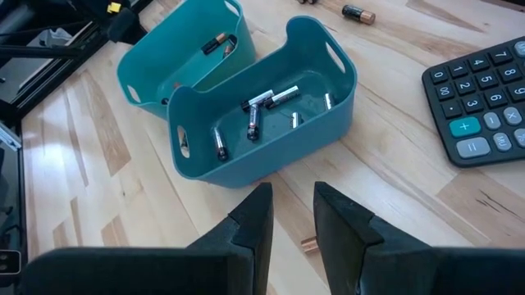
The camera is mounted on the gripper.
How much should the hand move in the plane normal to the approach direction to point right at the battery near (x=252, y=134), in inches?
left 1.1, down 1.8
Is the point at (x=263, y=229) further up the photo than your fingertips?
no
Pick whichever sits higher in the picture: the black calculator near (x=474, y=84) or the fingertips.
the black calculator near (x=474, y=84)
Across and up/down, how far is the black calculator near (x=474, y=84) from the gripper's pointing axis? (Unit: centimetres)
right 19.0, up 2.6
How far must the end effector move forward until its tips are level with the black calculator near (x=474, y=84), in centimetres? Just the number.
16.4
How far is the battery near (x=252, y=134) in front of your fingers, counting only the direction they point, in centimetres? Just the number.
23.0
